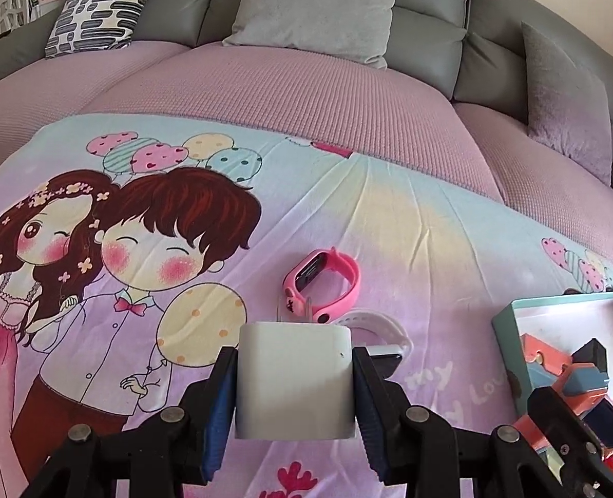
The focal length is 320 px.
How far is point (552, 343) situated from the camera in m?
0.234

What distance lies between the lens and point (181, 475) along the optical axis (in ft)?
0.184

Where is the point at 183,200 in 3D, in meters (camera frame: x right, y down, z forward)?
(-0.111, -0.045, 0.269)

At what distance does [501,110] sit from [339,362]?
978 millimetres

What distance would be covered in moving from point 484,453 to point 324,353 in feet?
0.202

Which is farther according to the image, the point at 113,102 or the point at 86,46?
the point at 86,46

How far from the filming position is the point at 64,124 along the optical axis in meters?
0.350

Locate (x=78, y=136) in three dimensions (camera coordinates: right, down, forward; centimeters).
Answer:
(-29.9, -15.8, 32.0)

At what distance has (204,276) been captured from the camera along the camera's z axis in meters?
0.226

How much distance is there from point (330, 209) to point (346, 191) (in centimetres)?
3.5

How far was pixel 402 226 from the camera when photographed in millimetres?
297

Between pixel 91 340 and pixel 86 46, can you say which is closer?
pixel 91 340

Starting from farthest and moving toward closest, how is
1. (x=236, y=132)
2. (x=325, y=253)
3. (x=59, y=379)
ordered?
(x=236, y=132) > (x=325, y=253) > (x=59, y=379)

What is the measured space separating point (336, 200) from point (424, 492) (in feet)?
0.898

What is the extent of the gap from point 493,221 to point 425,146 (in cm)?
16.9

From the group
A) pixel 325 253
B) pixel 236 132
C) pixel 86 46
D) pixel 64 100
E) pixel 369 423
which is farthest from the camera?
pixel 86 46

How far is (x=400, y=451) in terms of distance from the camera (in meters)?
0.063

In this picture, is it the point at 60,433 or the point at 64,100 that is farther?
the point at 64,100

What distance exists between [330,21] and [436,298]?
697mm

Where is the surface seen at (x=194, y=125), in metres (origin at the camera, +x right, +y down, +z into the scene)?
(-0.142, -0.163, 0.368)

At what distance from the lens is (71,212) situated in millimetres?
235

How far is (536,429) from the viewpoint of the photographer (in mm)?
113

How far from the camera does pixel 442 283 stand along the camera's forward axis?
262 millimetres
